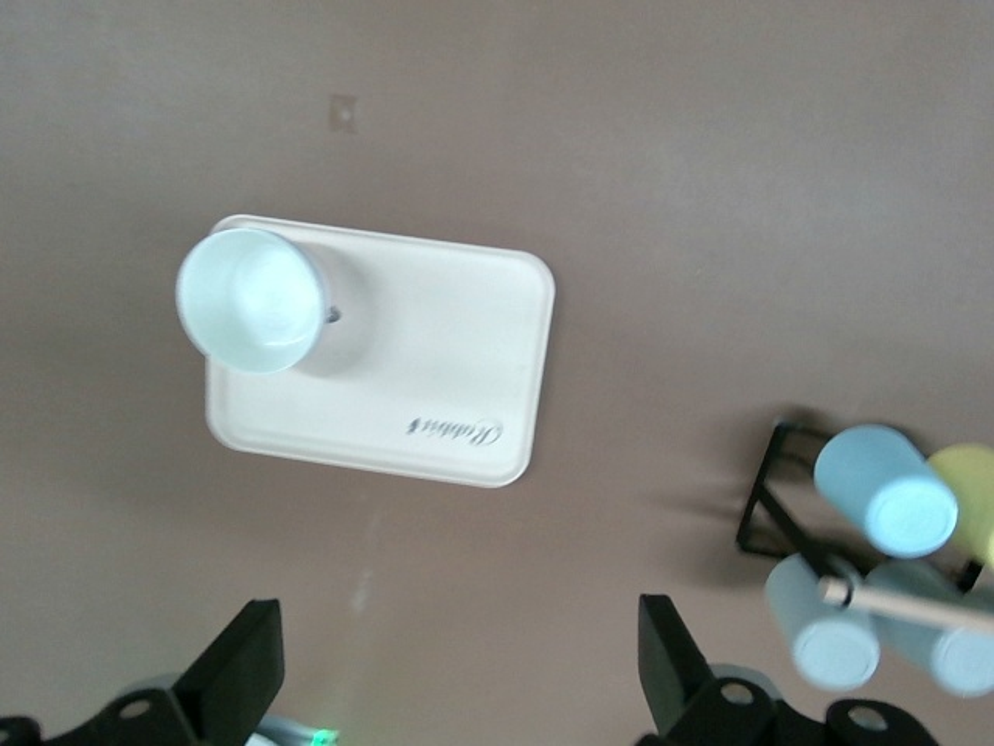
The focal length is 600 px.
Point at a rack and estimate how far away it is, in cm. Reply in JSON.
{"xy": [769, 504], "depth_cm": 52.6}
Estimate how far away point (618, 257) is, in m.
0.521
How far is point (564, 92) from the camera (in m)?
0.488
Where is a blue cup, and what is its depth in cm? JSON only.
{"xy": [886, 490], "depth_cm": 40.3}
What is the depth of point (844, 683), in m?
0.435
